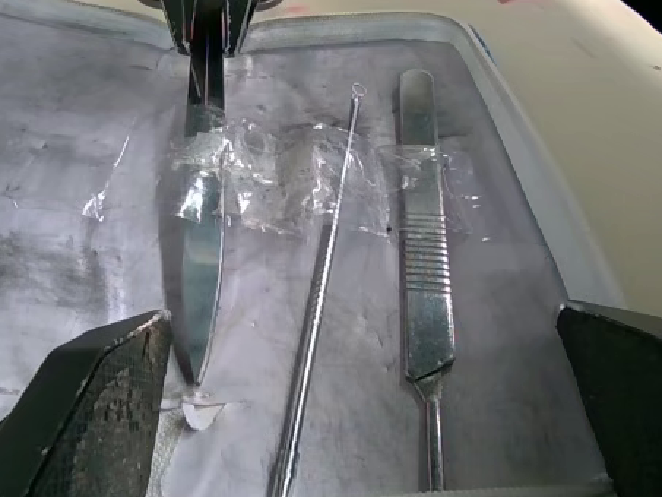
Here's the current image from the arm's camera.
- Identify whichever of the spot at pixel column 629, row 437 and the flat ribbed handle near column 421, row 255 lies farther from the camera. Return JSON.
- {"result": "flat ribbed handle near column 421, row 255"}
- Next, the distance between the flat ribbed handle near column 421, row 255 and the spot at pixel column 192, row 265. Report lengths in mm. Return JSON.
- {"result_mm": 43}
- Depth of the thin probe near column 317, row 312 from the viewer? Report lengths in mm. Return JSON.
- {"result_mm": 100}
